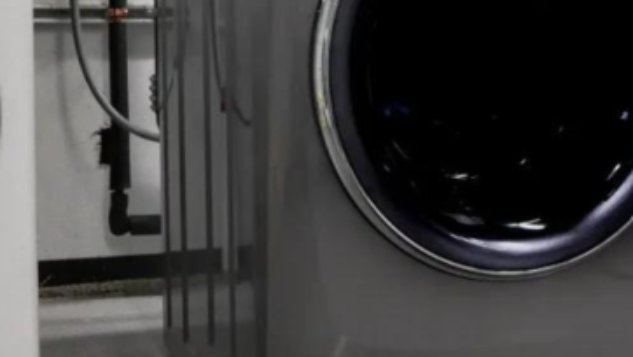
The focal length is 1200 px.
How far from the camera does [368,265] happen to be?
5.10 feet

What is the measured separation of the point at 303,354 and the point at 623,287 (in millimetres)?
469

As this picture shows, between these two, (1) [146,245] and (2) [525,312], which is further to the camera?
(1) [146,245]

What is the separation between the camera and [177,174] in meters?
2.04

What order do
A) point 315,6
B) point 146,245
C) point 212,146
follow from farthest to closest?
point 146,245
point 212,146
point 315,6

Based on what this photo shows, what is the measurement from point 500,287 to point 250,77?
436 mm

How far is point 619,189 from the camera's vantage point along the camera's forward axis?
163 cm

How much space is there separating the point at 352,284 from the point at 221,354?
1.10 ft

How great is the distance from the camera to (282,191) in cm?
152

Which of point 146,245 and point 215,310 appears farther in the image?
point 146,245

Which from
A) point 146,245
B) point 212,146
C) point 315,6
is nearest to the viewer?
point 315,6

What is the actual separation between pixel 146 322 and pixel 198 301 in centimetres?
55

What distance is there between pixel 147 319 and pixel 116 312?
97mm

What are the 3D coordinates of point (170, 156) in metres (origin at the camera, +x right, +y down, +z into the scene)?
(-0.25, -0.04, 2.09)

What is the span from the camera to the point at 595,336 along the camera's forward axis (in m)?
1.67

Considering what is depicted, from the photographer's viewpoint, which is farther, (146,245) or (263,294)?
(146,245)

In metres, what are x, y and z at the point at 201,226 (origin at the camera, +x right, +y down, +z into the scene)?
(-0.17, 0.07, 1.88)

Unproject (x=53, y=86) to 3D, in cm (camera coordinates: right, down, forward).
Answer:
(-56, -20, 265)

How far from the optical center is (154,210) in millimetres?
2740

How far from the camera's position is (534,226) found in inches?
63.5

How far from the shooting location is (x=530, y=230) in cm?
161

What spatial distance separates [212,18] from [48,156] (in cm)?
103

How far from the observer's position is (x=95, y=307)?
2593 millimetres
